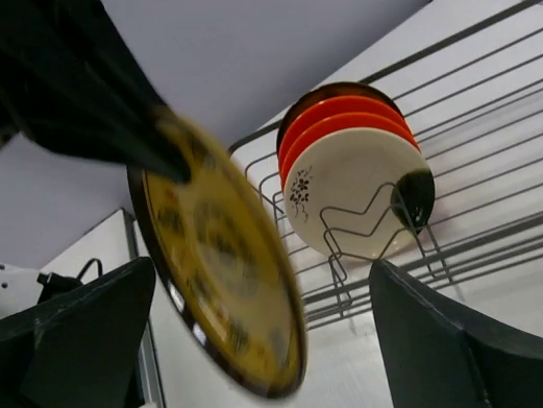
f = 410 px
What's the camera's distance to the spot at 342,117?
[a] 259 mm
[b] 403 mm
b
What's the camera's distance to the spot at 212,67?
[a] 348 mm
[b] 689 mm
b
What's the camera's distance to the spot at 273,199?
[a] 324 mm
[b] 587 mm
b
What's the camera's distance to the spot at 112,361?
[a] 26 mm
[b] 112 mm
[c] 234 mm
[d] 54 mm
b
